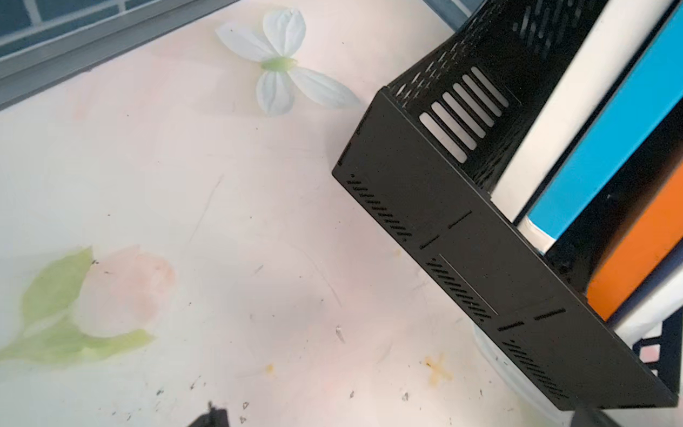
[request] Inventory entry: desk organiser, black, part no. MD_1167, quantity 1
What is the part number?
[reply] MD_1167
[request] what depth is the file box near (441, 223) at
[reply] Close to 23.6 cm.
[request] Pick the farther one: pixel (417, 176) or pixel (682, 162).
[reply] Pixel (417, 176) is further away.
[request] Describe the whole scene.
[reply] A black slotted holder sits tilted on a pale surface printed with soft flowers and green leaves. It holds upright items in white, blue and orange. Small dark specks and a few yellowish marks are scattered on the surface, and there is a grey-blue area in the top left corner.
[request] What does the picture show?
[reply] It shows a black slotted holder with colourful upright items in it, on a pale floral surface.
[request] Give an estimate of the distance between pixel (417, 176) and the file box near (441, 223).
[reply] Roughly 3.5 cm.
[request] Camera-to-pixel (473, 264) range?
[reply] 23.7 cm or so.
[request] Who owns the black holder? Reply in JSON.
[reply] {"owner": null, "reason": "can't tell from the photo"}
